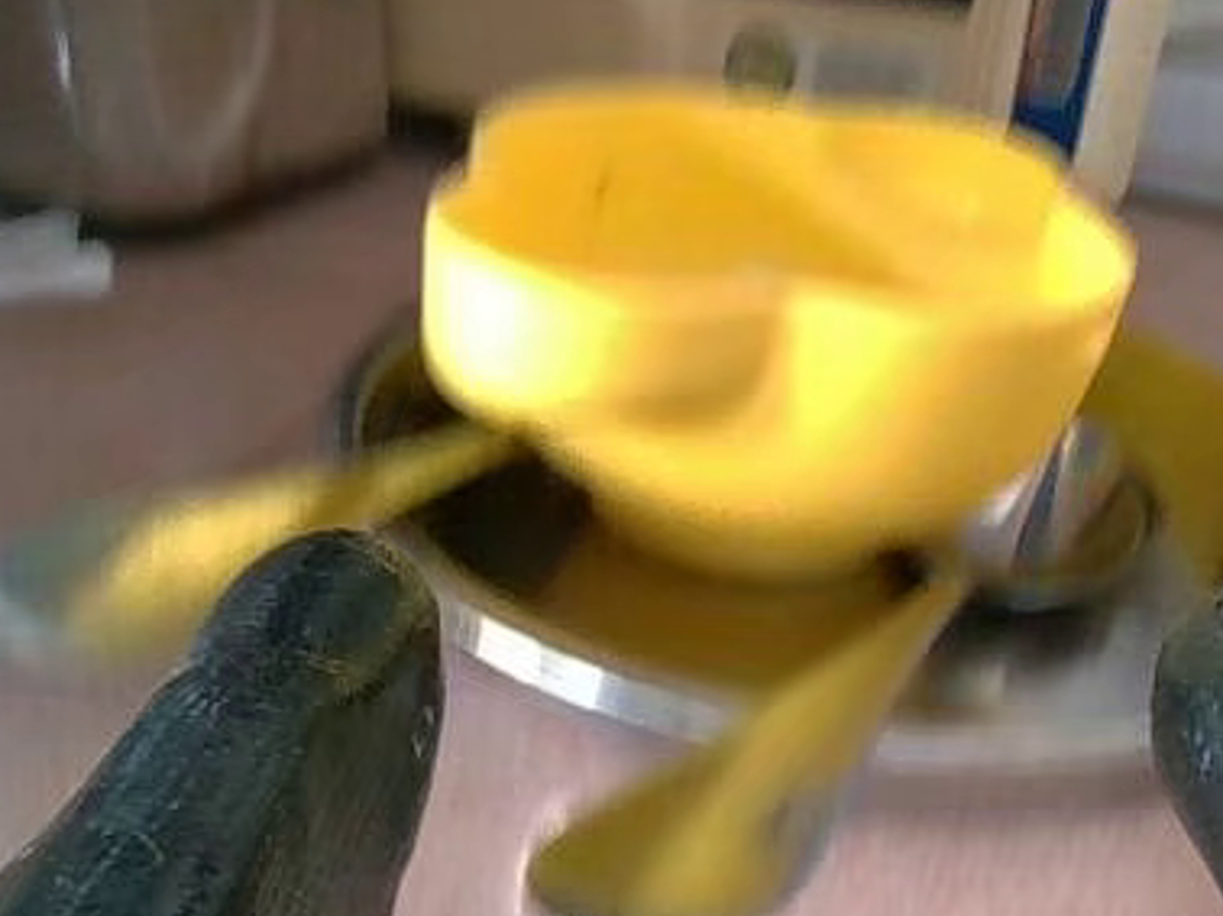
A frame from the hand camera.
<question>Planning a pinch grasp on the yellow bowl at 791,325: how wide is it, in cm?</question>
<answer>Width-wise, the yellow bowl at 791,325 comes in at 9.3 cm.</answer>
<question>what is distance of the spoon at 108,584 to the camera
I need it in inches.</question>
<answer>From the lens, the spoon at 108,584 is about 4.9 in away.</answer>
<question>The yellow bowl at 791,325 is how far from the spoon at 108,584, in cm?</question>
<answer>The Euclidean distance from the spoon at 108,584 to the yellow bowl at 791,325 measures 8.5 cm.</answer>
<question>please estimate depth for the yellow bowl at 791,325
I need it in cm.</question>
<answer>Relative to the camera, the yellow bowl at 791,325 sits at a depth of 16.5 cm.</answer>
